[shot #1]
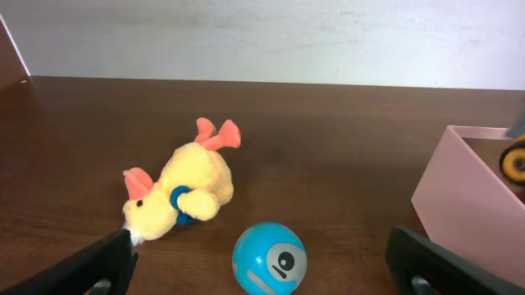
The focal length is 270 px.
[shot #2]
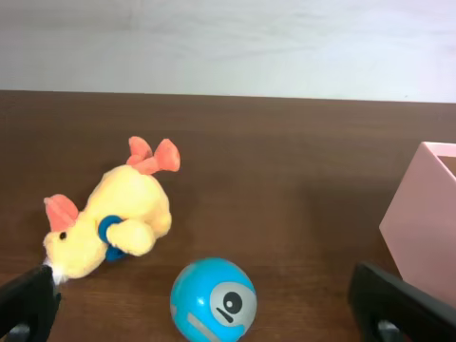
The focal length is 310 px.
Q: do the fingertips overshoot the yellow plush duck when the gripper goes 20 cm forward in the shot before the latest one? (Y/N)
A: Y.
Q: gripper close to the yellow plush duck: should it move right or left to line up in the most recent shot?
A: Left.
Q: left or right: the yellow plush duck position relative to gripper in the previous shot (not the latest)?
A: Left.
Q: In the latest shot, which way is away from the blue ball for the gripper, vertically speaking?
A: Up.
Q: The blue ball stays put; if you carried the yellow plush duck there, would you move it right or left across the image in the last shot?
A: Right.
